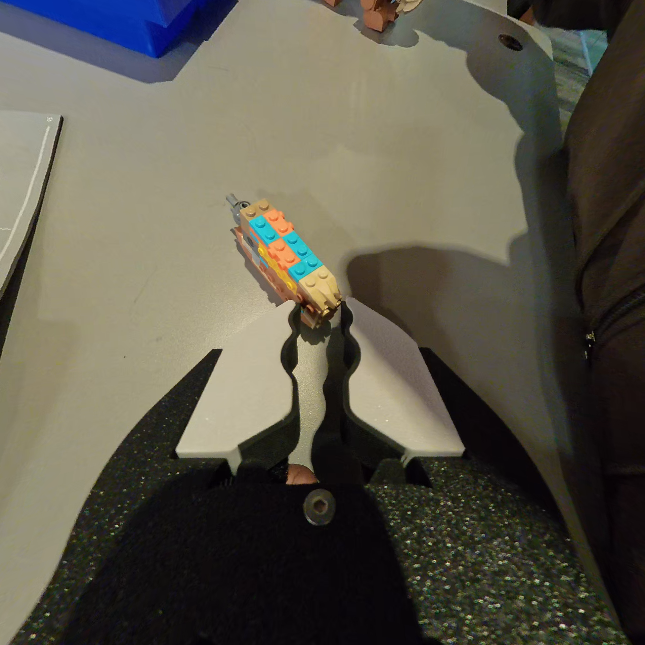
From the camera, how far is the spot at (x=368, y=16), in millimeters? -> Estimated at 290 millimeters.
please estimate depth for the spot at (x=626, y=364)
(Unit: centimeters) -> The depth is 15.1 centimeters.
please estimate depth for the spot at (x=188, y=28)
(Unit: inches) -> It's about 9.4 inches away.
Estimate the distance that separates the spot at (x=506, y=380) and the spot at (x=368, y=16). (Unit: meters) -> Roughly 0.388 meters.
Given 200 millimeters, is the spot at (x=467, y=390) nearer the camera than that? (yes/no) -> yes
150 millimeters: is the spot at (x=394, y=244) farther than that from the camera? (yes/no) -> yes
